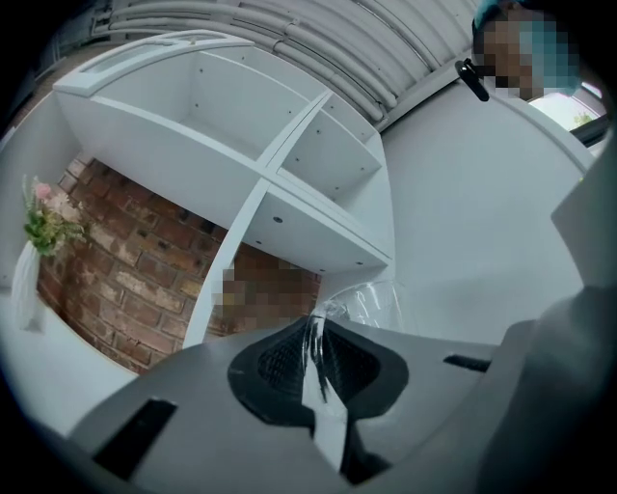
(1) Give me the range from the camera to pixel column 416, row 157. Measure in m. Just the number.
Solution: 0.73
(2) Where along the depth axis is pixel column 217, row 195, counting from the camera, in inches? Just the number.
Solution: 9
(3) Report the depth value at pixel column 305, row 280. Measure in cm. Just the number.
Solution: 51
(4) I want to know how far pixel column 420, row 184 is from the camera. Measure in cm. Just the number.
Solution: 66
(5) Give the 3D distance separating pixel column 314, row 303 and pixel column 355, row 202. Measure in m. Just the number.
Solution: 0.38
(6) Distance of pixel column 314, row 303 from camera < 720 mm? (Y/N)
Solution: Y
